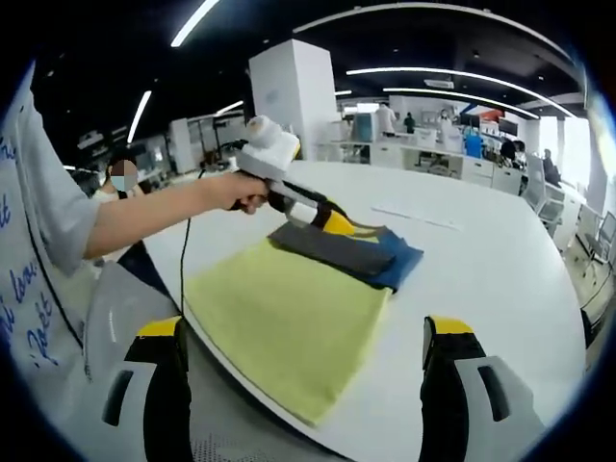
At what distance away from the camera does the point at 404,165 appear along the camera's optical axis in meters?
2.404

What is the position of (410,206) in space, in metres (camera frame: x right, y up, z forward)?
(0.351, 0.085, 0.609)

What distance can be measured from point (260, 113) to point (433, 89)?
5427 millimetres

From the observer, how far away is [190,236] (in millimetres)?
600

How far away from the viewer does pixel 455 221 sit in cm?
49.1

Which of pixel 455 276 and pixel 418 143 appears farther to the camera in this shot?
pixel 418 143

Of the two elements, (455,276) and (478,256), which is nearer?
(455,276)

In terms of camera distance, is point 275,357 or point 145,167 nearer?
point 275,357

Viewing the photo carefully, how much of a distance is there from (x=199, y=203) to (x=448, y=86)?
6795 millimetres

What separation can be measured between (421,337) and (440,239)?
0.976 feet

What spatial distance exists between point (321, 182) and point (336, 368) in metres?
0.810

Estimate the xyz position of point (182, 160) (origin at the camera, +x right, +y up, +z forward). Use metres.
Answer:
(-4.062, 2.389, 5.621)

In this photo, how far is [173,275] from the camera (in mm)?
421

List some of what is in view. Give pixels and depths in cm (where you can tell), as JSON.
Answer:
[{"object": "yellow template", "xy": [279, 322], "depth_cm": 29.7}, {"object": "folded garment", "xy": [351, 252], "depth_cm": 42.8}, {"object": "white worktop", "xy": [500, 250]}]

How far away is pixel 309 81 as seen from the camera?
8.329ft

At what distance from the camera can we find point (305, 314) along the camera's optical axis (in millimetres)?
307

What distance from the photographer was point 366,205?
64.7cm

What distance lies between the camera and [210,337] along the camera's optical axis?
27.3 centimetres
